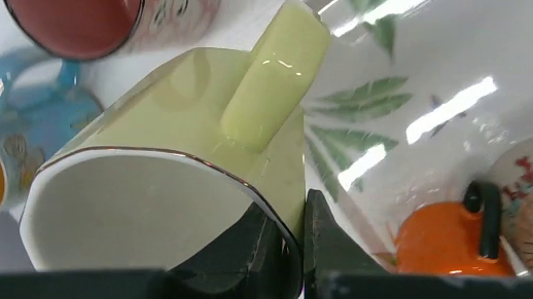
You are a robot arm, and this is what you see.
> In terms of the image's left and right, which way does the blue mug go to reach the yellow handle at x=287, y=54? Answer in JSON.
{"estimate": "right"}
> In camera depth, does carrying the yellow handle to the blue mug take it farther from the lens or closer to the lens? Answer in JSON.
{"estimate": "farther"}
